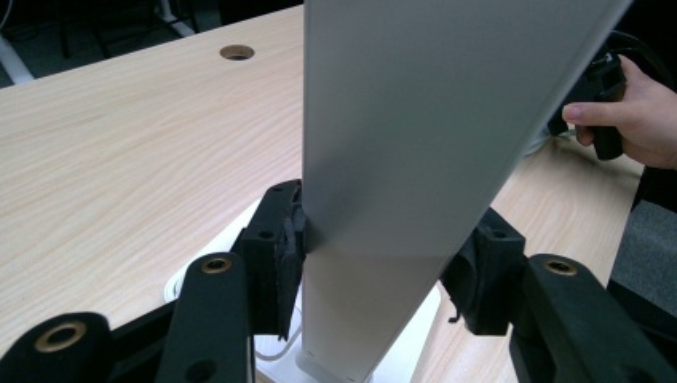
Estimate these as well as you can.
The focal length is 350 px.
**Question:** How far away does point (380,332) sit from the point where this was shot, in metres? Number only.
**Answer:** 0.123

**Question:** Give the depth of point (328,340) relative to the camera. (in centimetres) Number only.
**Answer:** 15.9

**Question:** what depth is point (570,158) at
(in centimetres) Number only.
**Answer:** 41.5

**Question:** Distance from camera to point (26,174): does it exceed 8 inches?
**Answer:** yes

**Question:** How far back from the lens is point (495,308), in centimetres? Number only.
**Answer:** 8.1

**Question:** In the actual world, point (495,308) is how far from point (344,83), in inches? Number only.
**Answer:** 2.4

